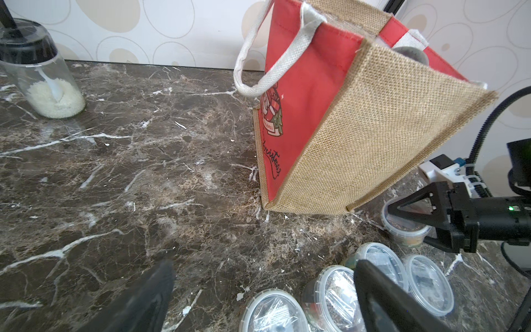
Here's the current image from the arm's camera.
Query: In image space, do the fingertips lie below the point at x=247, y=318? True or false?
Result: False.
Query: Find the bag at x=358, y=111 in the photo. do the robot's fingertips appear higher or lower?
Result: In the photo, the robot's fingertips appear lower than the bag at x=358, y=111.
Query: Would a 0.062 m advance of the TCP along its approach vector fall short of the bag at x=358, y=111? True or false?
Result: true
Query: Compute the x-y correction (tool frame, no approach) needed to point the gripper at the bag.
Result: Just 0.09 m right and 0.05 m up.
